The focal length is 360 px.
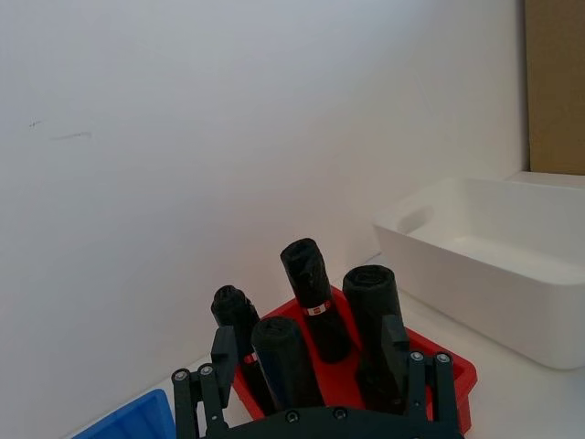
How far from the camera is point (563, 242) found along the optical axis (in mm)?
479

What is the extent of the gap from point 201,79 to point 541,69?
0.706 meters

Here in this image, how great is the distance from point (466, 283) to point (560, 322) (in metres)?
0.096

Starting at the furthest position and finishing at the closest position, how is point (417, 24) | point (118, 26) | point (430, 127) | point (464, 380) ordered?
point (430, 127)
point (417, 24)
point (118, 26)
point (464, 380)

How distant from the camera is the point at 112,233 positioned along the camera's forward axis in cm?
45.3

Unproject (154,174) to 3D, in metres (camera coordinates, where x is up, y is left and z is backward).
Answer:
(0.053, 0.180, -0.466)

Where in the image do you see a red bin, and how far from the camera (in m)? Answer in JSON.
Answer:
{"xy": [464, 373], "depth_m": 0.309}

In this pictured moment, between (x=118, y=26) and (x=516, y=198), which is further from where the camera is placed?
(x=516, y=198)

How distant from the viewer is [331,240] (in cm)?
62.1

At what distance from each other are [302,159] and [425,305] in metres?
0.282

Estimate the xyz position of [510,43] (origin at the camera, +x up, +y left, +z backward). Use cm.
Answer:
(36.4, -46.0, -75.8)

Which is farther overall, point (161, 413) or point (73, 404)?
point (73, 404)

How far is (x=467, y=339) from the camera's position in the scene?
43.2cm

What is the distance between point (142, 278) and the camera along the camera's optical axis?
0.479m

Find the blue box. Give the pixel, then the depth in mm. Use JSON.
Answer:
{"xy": [137, 416], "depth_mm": 384}

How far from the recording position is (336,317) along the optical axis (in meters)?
0.432

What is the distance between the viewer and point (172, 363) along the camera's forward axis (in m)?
0.520

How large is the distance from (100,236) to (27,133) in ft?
0.452

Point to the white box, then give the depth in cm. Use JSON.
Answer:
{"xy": [494, 267], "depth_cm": 35.7}

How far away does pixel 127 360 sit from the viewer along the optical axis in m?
0.488
